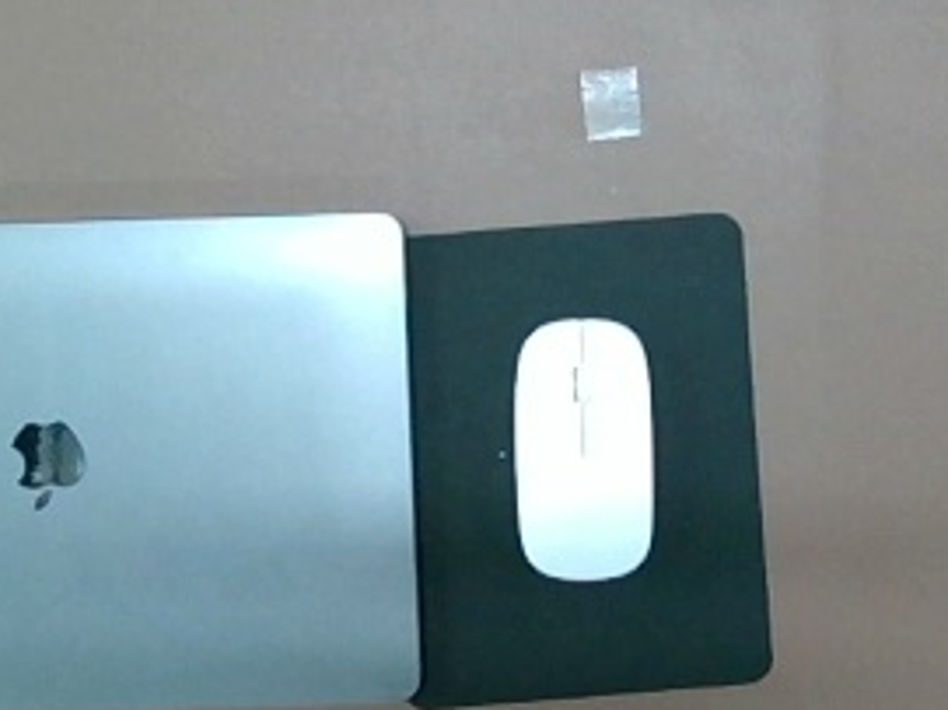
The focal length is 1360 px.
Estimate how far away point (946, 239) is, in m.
0.590
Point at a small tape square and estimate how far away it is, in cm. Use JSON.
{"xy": [606, 89], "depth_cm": 58.4}
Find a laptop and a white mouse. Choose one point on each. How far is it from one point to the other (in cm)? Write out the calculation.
Laptop: pixel (29, 463), depth ≈ 57.2 cm
White mouse: pixel (582, 368), depth ≈ 58.5 cm
Offset across the image ≈ 23.7 cm
Depth offset = 58.5 − 57.2 = 1.3 cm
Distance = √(offset across the image² + depth offset²) = √(23.7² + 1.3²) = 23.7 cm
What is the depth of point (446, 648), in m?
0.590
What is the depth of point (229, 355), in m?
0.573
